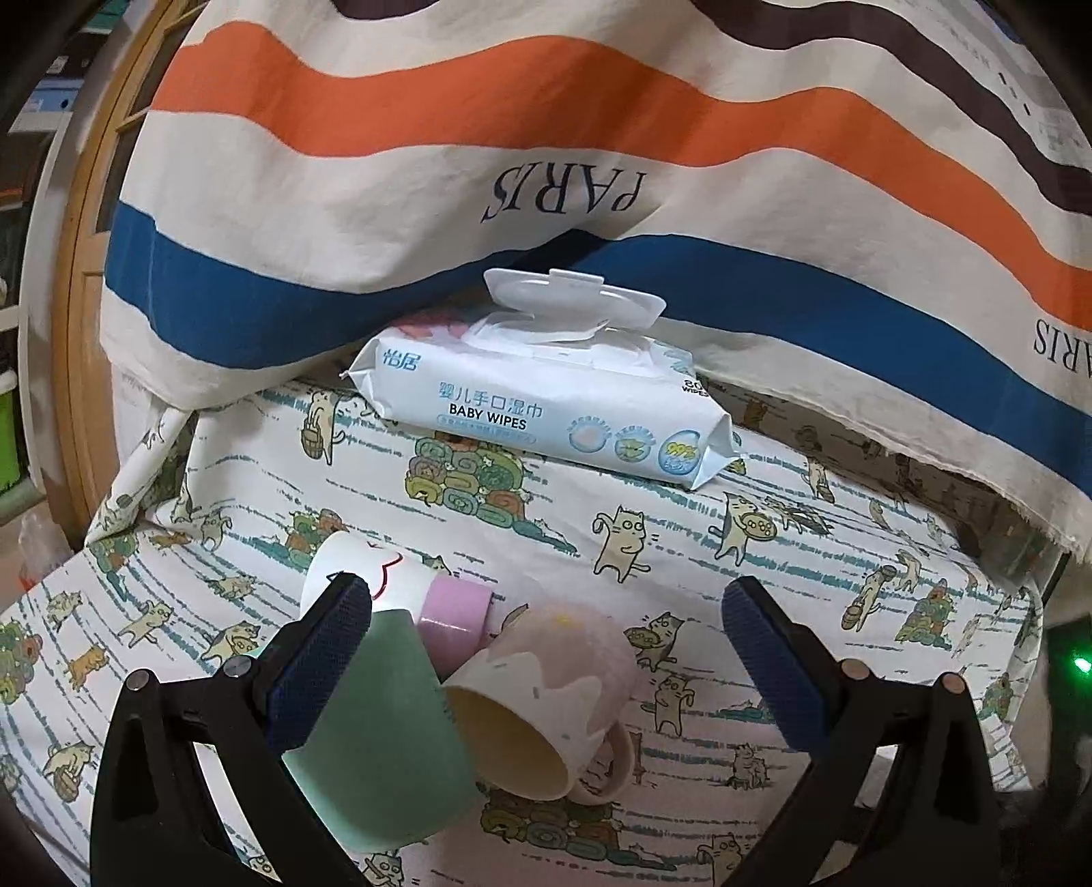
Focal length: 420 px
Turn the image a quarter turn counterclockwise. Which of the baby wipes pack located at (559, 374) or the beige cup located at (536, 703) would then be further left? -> the baby wipes pack
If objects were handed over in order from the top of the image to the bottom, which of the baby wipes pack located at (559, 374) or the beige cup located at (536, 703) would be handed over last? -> the beige cup
